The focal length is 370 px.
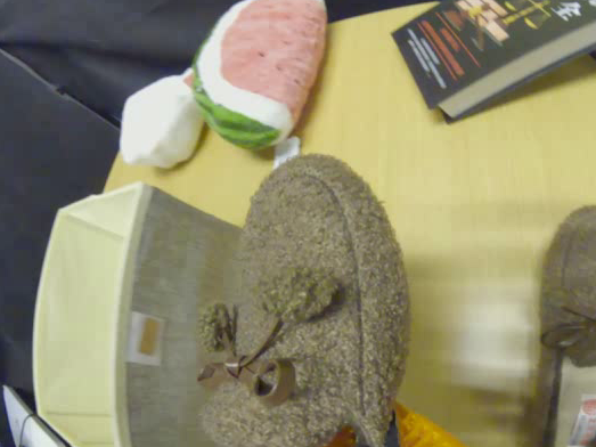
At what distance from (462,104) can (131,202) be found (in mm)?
329

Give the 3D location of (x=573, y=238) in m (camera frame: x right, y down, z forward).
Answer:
(0.185, 0.009, 0.198)

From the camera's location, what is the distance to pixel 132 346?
0.777 feet

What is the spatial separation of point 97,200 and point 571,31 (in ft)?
1.545

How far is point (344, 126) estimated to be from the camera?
42.5 centimetres

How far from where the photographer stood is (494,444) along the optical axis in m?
0.206

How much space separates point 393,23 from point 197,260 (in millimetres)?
482

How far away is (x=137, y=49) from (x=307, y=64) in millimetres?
598

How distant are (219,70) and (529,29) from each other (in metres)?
0.336

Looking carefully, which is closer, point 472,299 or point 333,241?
point 333,241

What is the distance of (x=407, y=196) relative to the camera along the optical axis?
1.117 feet

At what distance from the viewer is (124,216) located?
0.352 m

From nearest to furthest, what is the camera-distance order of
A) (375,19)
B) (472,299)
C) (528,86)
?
(472,299)
(528,86)
(375,19)

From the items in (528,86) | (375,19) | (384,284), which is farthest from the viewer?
(375,19)

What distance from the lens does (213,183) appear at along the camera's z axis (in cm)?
50.2

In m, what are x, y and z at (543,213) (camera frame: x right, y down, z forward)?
(0.204, -0.013, 0.260)

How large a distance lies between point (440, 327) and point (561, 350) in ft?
0.368

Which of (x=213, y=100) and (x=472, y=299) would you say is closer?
(x=472, y=299)

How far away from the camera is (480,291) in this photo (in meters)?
0.266

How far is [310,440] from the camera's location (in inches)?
3.83

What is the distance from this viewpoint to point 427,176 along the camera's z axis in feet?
1.108

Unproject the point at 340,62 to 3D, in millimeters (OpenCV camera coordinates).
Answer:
(48, -272, 491)

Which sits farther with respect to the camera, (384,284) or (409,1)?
(409,1)
